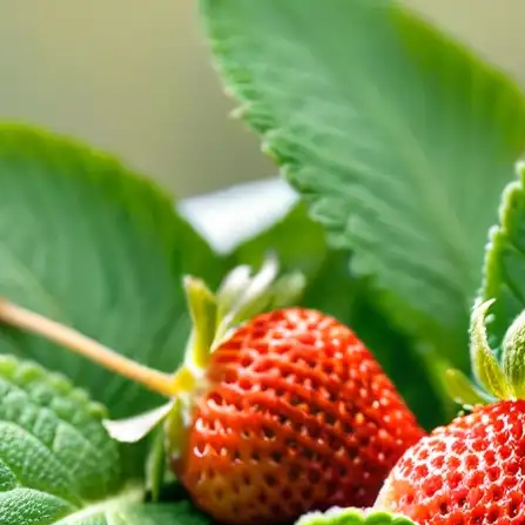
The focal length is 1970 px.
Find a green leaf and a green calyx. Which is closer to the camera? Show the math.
Green leaf: at (22, 249), depth: about 24.9 cm
Green calyx: at (208, 337), depth: about 22.6 cm
Compare the depths: 22.6 < 24.9
Closer to the camera: green calyx
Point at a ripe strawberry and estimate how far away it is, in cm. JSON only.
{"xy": [262, 403], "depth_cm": 21.8}
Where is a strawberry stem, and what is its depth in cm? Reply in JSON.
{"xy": [79, 345], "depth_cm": 23.5}
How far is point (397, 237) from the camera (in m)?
0.24
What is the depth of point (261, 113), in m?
0.24
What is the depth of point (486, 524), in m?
0.20
